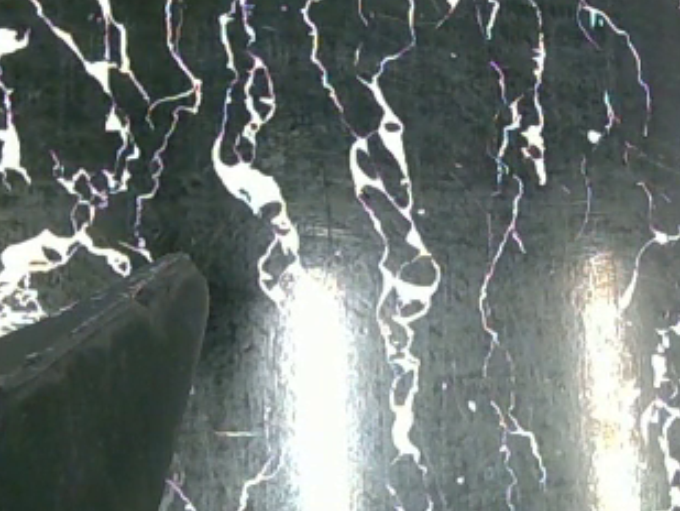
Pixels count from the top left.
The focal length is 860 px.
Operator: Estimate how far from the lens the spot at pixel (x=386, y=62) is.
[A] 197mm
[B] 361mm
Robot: B
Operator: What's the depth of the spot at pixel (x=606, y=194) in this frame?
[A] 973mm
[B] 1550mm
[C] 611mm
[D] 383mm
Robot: D
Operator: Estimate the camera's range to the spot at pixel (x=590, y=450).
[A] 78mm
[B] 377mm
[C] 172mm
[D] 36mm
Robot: B
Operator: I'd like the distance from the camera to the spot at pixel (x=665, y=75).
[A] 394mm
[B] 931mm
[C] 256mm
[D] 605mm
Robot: A
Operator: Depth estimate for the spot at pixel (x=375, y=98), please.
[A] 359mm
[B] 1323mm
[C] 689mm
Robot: A
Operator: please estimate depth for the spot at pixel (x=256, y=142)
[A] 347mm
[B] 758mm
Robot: A
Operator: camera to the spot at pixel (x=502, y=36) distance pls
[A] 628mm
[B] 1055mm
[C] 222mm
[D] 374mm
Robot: D
